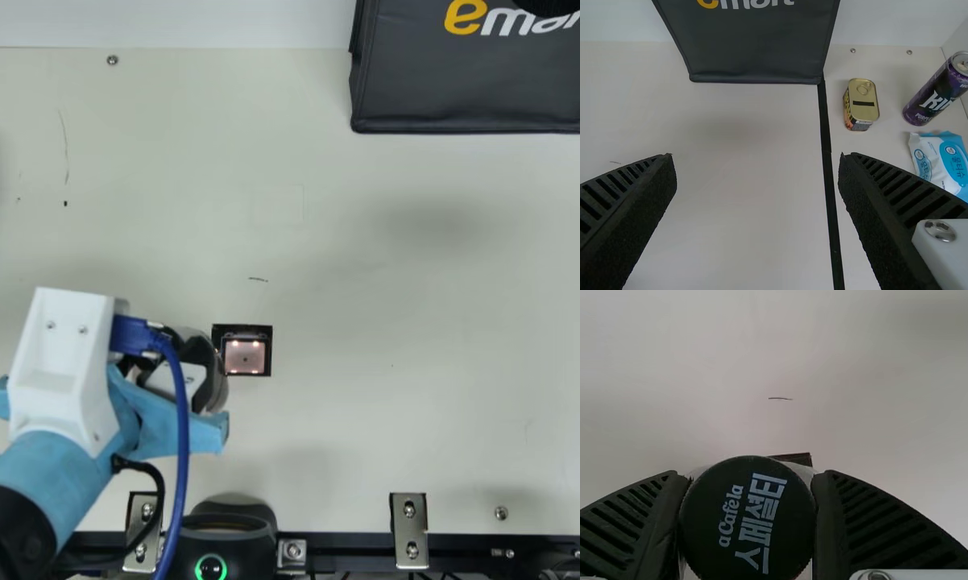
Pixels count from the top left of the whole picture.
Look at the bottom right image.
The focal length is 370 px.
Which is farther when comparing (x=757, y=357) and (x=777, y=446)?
(x=757, y=357)

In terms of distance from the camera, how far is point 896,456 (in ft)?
1.171

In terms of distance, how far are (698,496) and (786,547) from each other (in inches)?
1.12

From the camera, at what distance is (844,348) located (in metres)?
0.388

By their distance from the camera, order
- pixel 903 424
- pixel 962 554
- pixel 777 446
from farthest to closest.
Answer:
pixel 903 424
pixel 777 446
pixel 962 554

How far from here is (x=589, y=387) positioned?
0.336m

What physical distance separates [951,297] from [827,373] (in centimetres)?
19.2

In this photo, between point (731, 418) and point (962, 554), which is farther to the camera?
point (731, 418)

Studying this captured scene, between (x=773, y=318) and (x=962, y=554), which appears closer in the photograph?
(x=962, y=554)

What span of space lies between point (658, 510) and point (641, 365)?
28.0 cm

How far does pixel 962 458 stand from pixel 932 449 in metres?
0.034

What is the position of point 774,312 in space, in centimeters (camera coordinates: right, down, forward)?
(0.1, -13.0, 39.0)

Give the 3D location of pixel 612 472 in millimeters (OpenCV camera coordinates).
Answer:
(-141, 33, 315)

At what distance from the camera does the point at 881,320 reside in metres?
0.406

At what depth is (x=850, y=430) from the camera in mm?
359

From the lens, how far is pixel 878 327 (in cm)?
40.2

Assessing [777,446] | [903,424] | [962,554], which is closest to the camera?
[962,554]

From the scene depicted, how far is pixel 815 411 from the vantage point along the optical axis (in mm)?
360

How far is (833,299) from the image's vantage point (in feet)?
1.332

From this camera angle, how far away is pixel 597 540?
8.4 cm

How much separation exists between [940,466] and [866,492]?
0.289 meters

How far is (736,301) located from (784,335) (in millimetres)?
63

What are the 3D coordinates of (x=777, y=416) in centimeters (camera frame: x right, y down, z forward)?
(0.3, -1.7, 35.3)
